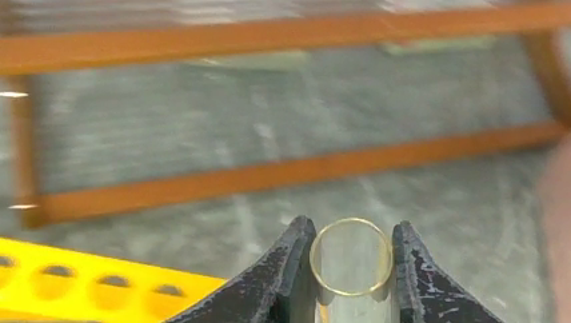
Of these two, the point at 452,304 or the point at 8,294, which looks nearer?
the point at 452,304

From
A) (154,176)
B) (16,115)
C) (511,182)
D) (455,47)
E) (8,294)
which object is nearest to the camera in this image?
(8,294)

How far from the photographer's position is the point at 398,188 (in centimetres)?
50.7

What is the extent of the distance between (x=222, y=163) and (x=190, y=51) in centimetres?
15.9

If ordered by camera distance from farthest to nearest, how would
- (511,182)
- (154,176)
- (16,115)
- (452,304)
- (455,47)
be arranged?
(455,47) → (511,182) → (154,176) → (16,115) → (452,304)

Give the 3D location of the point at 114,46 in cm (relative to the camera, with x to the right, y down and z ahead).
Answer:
(-9.5, -6.5, 34.7)

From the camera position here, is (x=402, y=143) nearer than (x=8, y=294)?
No

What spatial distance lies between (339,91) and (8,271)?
11.97 inches

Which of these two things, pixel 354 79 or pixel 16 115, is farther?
pixel 354 79

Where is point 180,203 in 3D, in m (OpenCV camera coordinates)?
(-0.081, 0.034, 0.480)

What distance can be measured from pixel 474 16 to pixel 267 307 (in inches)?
13.90

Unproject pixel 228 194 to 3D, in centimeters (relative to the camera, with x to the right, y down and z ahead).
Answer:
(-4.2, 2.6, 46.8)

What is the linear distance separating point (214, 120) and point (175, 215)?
8.9 centimetres

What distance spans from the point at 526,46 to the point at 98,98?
1.380ft

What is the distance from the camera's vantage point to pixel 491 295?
0.48 metres

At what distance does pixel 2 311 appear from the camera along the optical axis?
0.35 metres

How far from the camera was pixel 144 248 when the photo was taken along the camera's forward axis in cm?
46.2

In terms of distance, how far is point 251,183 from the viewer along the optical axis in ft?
1.54

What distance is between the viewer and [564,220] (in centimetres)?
45.1

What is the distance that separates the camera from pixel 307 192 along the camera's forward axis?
49.5 centimetres

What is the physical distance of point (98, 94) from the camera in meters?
0.51

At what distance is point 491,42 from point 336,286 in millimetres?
548

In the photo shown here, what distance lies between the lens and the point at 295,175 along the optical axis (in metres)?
0.48
